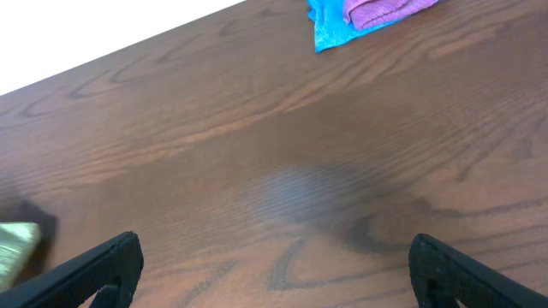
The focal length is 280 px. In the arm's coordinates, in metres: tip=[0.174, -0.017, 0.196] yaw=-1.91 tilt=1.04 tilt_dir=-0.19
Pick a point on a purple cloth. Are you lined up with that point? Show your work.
Purple cloth: pixel (370, 17)
Going straight down, the gripper lands: below the picture
Gap right in the picture: about 0.111 m
Gap up in the picture: about 0.394 m
Picture right, in the arm's axes = (cos(yaw), sin(yaw)) = (cos(-1.91), sin(-1.91)) = (-0.333, -0.943)
Picture up, in the arm's axes = (-sin(yaw), cos(yaw)) = (0.943, -0.333)
Move = gap right * picture right + gap up * picture up = 0.111 * (-0.333, -0.943) + 0.394 * (0.943, -0.333) = (0.335, -0.236) m
Target = tip + move = (0.174, -0.017) + (0.335, -0.236) = (0.509, -0.253) m
Length of the move = sqrt(0.335^2 + (-0.236)^2) = 0.410 m
Lined up (within 0.02 m)? 0.410 >= 0.02, so no
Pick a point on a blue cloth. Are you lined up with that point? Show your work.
Blue cloth: pixel (336, 32)
Going straight down, the gripper lands: below the picture
Gap right in the picture: about 0.057 m
Gap up in the picture: about 0.390 m
Picture right, in the arm's axes = (cos(yaw), sin(yaw)) = (cos(-1.91), sin(-1.91)) = (-0.333, -0.943)
Picture up, in the arm's axes = (-sin(yaw), cos(yaw)) = (0.943, -0.333)
Move = gap right * picture right + gap up * picture up = 0.057 * (-0.333, -0.943) + 0.390 * (0.943, -0.333) = (0.349, -0.184) m
Target = tip + move = (0.174, -0.017) + (0.349, -0.184) = (0.523, -0.201) m
Length of the move = sqrt(0.349^2 + (-0.184)^2) = 0.395 m
Lined up (within 0.02 m)? 0.395 >= 0.02, so no
